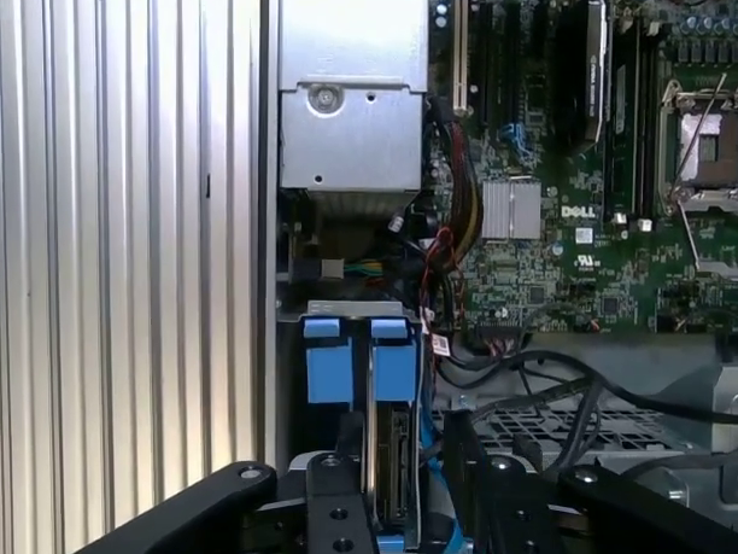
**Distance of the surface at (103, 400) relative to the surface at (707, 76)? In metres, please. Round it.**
roughly 0.53 m

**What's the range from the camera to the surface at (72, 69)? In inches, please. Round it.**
Somewhere near 14 in.

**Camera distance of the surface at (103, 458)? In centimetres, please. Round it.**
Roughly 37 cm.

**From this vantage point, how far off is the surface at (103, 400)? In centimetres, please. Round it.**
Somewhere near 37 cm.

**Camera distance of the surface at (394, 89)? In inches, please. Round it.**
The surface at (394, 89) sits about 8 in away.

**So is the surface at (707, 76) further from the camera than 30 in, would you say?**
no

